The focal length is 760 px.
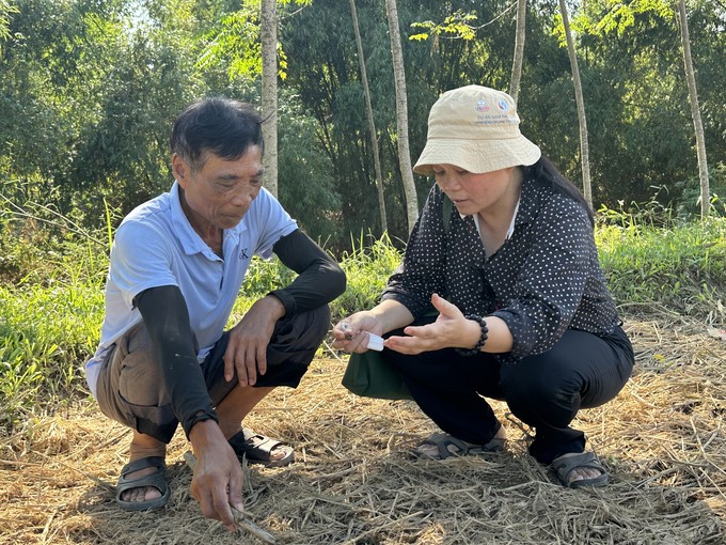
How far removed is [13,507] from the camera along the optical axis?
7.10 ft

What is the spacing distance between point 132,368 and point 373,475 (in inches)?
30.0

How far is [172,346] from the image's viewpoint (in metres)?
1.82

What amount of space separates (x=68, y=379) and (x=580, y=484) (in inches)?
82.8

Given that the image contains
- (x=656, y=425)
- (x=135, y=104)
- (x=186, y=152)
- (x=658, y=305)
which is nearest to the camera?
(x=186, y=152)

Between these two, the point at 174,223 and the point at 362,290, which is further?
the point at 362,290

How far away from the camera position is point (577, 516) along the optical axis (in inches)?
76.5

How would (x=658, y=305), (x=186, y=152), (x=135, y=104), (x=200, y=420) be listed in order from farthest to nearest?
(x=135, y=104), (x=658, y=305), (x=186, y=152), (x=200, y=420)

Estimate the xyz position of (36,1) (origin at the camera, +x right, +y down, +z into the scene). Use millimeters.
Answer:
(-5627, -4669, 13102)

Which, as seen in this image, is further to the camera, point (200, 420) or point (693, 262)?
point (693, 262)

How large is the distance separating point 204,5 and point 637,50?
35.5 ft

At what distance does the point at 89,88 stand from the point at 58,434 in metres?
13.0

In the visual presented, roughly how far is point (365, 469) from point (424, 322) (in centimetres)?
48

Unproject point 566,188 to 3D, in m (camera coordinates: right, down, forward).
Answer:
(0.55, -0.23, 2.07)

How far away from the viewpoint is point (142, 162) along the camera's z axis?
14.1 meters

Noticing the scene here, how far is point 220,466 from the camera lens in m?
1.62

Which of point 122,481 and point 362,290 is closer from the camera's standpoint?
point 122,481

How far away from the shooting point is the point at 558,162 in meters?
17.5

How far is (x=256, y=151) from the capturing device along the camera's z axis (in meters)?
2.09

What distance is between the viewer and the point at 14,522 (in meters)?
2.09

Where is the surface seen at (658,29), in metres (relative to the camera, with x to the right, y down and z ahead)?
(6.02, -4.96, 15.50)

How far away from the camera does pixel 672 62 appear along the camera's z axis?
15695 mm

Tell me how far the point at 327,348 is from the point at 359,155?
14.1m
